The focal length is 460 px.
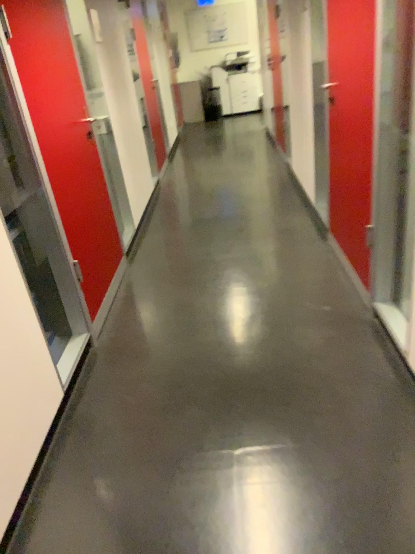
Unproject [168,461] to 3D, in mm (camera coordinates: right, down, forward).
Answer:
(-143, 716, 1721)

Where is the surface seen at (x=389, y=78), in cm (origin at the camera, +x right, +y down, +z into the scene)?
(74, -78, 185)

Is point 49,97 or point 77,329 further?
point 77,329

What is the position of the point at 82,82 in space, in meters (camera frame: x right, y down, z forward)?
(-0.73, -1.11, 2.69)

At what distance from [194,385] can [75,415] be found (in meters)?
0.54

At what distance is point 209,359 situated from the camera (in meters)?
2.25

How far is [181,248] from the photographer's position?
3523mm

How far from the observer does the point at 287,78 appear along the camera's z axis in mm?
4625

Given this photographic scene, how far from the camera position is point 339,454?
1637mm

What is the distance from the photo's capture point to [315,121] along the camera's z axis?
355 cm

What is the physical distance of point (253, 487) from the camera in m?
1.57

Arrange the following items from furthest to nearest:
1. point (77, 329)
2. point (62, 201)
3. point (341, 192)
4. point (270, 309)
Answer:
point (341, 192)
point (270, 309)
point (77, 329)
point (62, 201)

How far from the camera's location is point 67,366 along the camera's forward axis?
2098 millimetres

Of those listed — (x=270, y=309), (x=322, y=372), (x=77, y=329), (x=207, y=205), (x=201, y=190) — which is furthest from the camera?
(x=201, y=190)

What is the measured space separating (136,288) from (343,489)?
1872 millimetres

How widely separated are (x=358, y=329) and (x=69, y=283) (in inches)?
57.8

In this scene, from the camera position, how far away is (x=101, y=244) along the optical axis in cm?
272

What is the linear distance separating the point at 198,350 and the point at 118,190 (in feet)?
5.19

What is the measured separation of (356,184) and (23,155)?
1.69 m

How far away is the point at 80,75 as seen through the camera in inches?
105

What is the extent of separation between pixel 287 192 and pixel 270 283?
1.80m

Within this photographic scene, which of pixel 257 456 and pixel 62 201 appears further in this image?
pixel 62 201

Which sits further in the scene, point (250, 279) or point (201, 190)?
point (201, 190)
